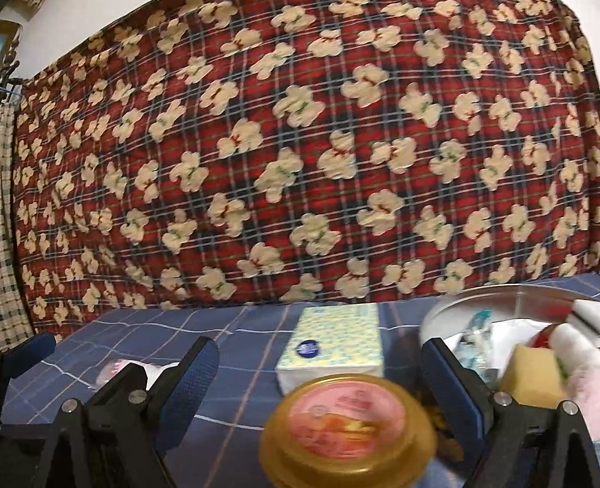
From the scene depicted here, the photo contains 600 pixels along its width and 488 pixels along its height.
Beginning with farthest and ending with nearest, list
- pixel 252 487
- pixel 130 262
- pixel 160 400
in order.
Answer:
pixel 130 262, pixel 252 487, pixel 160 400

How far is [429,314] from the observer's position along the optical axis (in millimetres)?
241

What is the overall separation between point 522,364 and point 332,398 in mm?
147

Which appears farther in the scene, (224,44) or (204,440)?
(224,44)

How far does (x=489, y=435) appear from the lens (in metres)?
0.05

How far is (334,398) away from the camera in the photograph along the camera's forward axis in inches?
6.56

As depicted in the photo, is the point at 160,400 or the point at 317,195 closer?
the point at 160,400

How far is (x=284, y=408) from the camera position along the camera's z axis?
16.3 centimetres

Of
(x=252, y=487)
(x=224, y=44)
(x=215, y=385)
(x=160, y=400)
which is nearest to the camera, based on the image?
(x=160, y=400)

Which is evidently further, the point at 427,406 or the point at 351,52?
the point at 351,52

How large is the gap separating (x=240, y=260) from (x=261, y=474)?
347mm

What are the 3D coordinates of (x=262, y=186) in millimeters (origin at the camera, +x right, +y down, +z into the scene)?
(-60, -90, 419)

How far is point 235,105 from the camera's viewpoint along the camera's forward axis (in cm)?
39.4

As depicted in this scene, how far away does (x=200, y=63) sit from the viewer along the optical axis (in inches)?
16.10

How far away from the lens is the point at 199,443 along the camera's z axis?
0.18 meters

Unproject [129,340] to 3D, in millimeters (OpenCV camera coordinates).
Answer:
(-294, 157, 377)

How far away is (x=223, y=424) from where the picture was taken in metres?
0.21

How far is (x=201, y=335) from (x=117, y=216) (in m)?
0.31

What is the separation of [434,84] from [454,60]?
7.9cm

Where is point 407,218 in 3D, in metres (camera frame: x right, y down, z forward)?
(0.173, -0.042, 0.415)

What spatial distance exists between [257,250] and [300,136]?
19.6 centimetres

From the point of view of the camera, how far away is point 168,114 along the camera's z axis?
414mm

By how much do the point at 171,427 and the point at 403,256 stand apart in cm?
43.2
